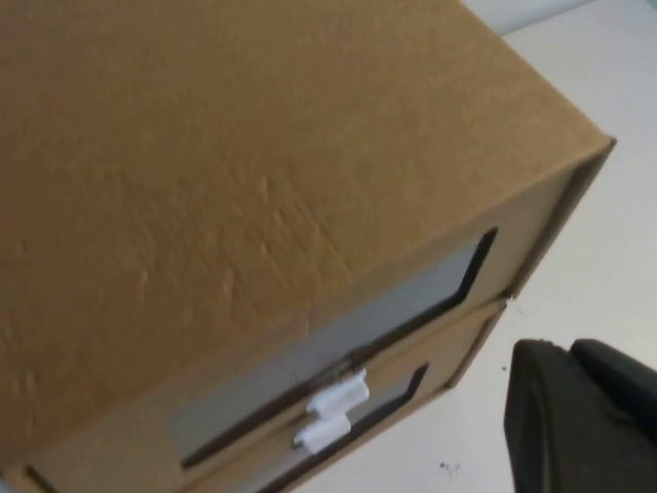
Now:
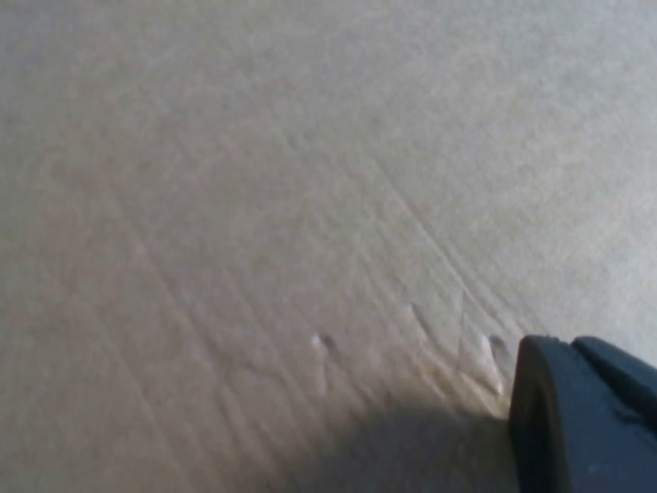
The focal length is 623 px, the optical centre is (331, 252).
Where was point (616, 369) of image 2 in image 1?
on the gripper
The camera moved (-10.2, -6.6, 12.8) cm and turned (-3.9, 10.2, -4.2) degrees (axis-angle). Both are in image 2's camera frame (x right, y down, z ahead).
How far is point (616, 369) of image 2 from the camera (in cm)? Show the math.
In image 1: it moves with the camera, so can't triangulate
Estimated depth ~ 10.1 cm
